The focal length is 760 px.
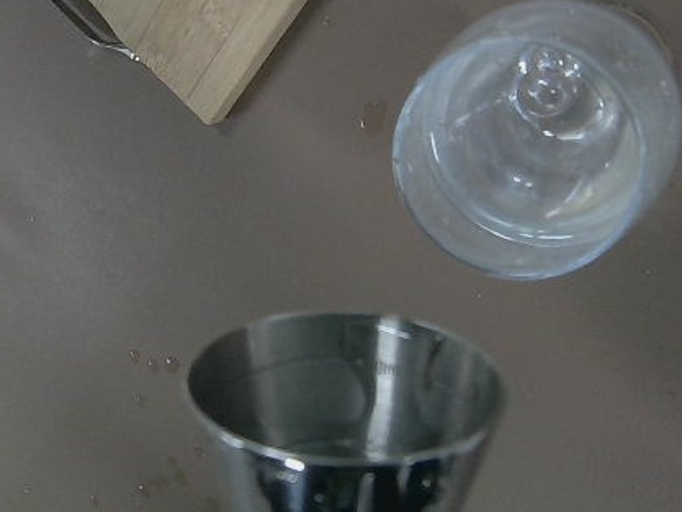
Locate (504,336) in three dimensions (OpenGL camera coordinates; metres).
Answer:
(0.088, -0.043, -0.426)

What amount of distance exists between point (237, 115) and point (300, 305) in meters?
0.12

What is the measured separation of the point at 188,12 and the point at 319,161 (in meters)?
0.11

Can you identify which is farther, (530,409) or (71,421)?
(71,421)

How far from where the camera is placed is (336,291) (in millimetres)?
459

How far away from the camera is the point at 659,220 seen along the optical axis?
37.5 cm

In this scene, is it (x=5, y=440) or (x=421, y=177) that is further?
(x=5, y=440)

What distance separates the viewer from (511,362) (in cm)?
42.9

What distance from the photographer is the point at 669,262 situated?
380 millimetres

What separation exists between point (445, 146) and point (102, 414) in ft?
1.48

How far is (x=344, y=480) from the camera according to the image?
0.18 metres

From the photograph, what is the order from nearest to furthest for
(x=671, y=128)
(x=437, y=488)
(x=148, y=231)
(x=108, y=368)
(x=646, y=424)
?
(x=437, y=488) < (x=671, y=128) < (x=646, y=424) < (x=148, y=231) < (x=108, y=368)

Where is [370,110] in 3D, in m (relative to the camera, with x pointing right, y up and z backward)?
(0.016, 0.079, -0.412)

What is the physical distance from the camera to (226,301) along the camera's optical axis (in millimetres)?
493

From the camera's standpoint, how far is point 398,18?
0.39 m

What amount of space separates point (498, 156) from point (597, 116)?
0.090ft

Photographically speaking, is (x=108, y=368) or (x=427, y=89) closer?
(x=427, y=89)

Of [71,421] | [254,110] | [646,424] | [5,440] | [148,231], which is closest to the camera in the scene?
[646,424]

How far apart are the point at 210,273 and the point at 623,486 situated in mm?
267

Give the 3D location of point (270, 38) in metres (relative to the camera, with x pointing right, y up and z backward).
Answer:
(-0.038, 0.118, -0.405)

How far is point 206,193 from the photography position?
0.47m

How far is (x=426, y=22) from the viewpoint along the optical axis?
385 millimetres

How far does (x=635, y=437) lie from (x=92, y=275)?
359mm
